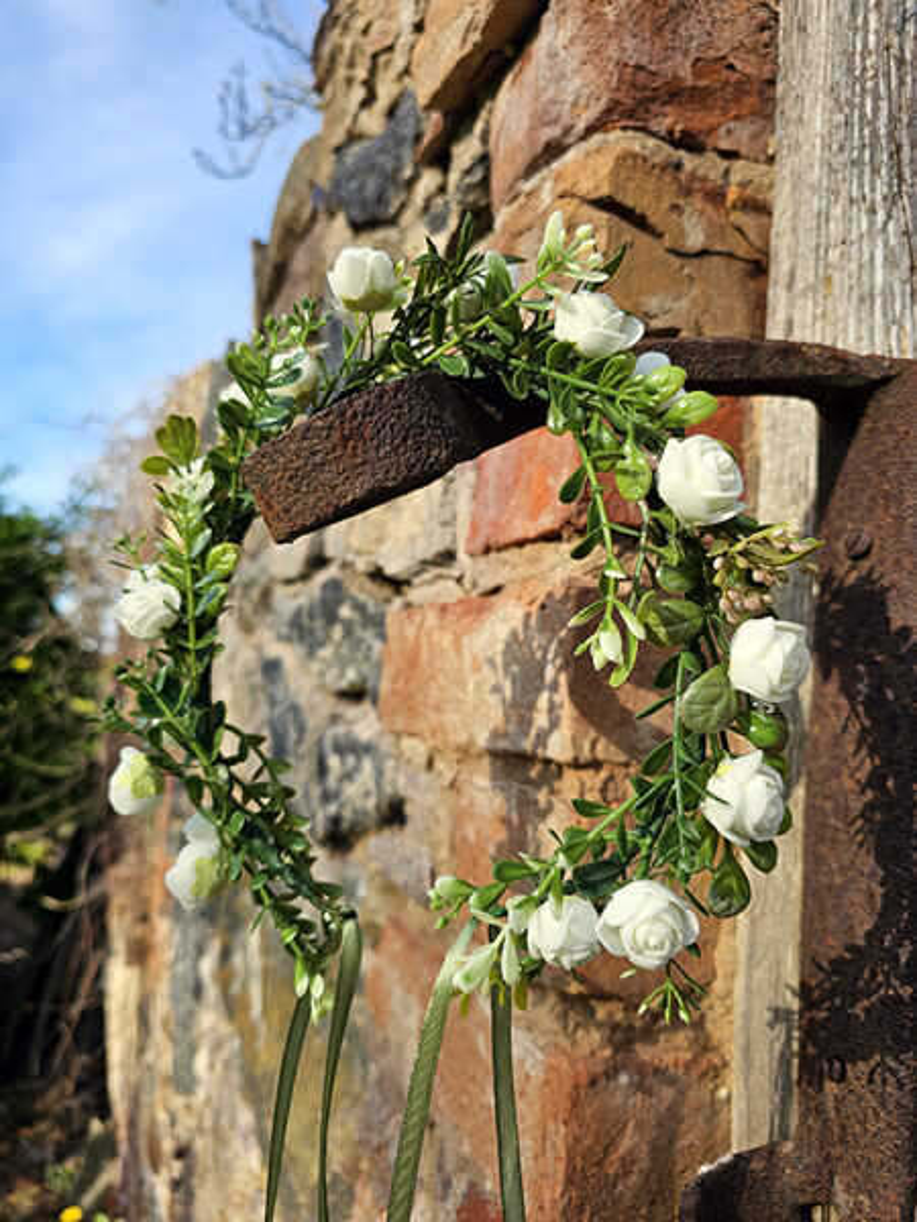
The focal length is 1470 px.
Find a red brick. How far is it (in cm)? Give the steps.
Pixel: (528, 493)
Opposite edges: (471, 510), (616, 493)
Apparent span = √((616 − 471)² + (510 − 493)²) = 146 px
True span ≈ 6.6 cm
Depth = focal length × true span / apparent span = 1470 × 6.6 / 146 = 66.5 cm
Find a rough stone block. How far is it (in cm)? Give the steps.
Pixel: (510, 679)
Opposite edges: (386, 648), (657, 730)
Apparent span = √((657 − 386)² + (730 − 648)²) = 283 px
True span ≈ 12.7 cm
Depth = focal length × true span / apparent span = 1470 × 12.7 / 283 = 66.0 cm
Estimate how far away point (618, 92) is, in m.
0.61
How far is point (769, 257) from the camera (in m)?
0.63
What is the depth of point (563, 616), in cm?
61.4
